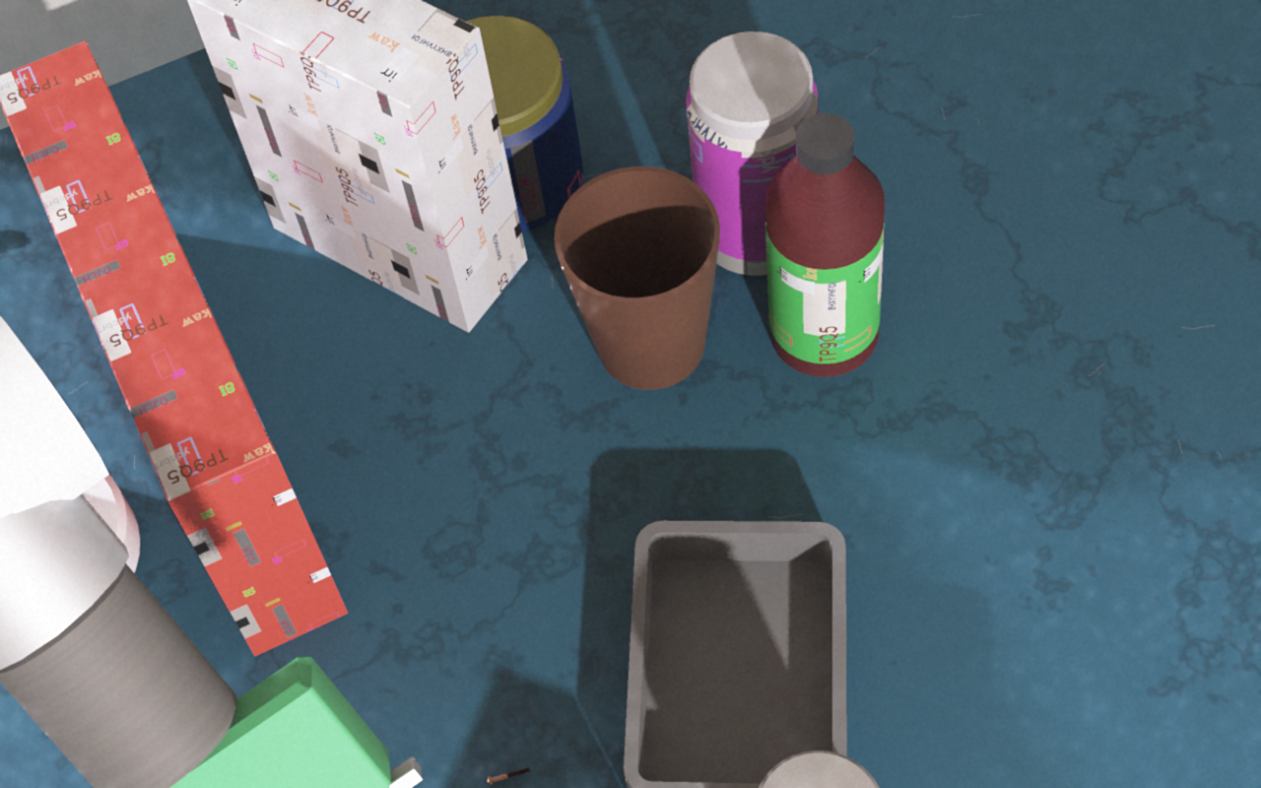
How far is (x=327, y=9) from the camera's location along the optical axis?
1.126 meters

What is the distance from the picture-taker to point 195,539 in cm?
105.4

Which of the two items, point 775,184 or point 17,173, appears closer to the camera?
point 775,184

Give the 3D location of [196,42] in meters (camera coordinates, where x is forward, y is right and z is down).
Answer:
(1.593, -0.326, -0.263)

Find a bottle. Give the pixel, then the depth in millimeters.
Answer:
[825,252], 1129 millimeters

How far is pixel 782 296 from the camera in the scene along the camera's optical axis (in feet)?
3.889

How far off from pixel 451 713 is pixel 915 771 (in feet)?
0.820

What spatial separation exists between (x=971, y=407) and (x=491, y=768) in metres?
0.344

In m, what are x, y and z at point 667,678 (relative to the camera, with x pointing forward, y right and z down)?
(1.145, 0.020, 0.153)

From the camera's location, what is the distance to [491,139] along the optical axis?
118.2 cm

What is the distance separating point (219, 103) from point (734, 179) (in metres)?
0.381

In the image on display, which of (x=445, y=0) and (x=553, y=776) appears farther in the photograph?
(x=445, y=0)

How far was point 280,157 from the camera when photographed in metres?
1.232

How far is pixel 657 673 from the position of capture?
1.147 meters

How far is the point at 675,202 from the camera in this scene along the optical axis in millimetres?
1196

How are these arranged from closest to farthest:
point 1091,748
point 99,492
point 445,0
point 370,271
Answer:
point 1091,748
point 99,492
point 370,271
point 445,0

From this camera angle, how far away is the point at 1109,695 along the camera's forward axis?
1.124m

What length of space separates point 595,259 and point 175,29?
1.673 ft
